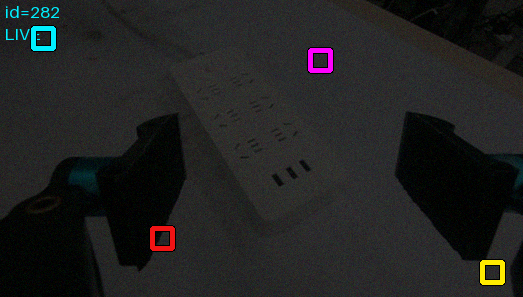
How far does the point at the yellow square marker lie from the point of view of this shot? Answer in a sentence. Measured from the camera, the point at the yellow square marker is 9.1 inches away.
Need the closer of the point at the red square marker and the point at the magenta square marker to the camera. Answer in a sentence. Of the point at the red square marker and the point at the magenta square marker, nearest the camera position is the point at the red square marker.
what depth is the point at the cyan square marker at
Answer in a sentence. The point at the cyan square marker is at a depth of 16.0 inches.
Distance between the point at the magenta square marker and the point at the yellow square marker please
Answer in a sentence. The point at the magenta square marker and the point at the yellow square marker are 11.2 inches apart.
